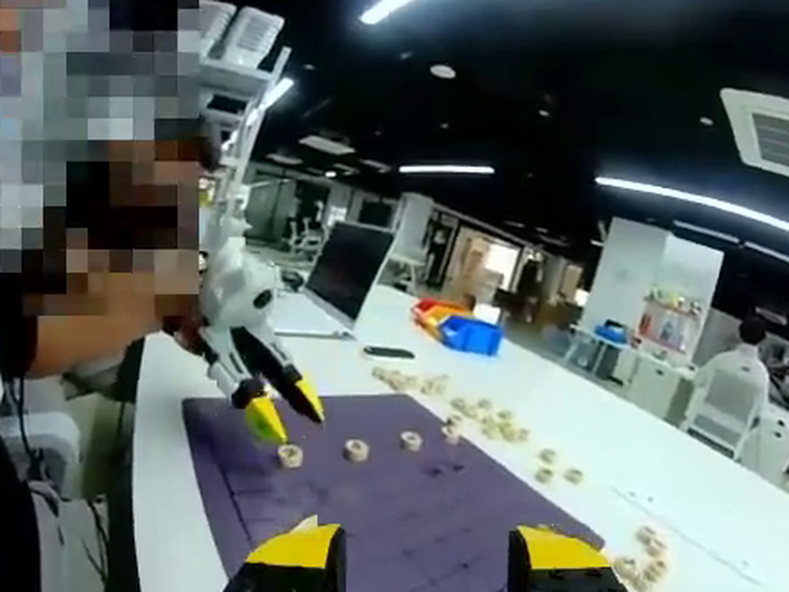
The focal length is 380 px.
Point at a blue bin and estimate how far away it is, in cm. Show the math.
Location: (467, 334)
Endpoints: (439, 327), (498, 342)
Size in the image = sqrt((498 - 439)^2 + (342 - 327)^2) = 61 px
Actual size: about 17.6 cm
Depth = focal length * actual size / size in the image = 380 * 17.6 / 61 = 109.6 cm
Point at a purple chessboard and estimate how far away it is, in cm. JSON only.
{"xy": [427, 517], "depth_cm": 34.8}
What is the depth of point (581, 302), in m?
5.212
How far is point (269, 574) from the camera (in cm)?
7.4
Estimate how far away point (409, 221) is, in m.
5.221
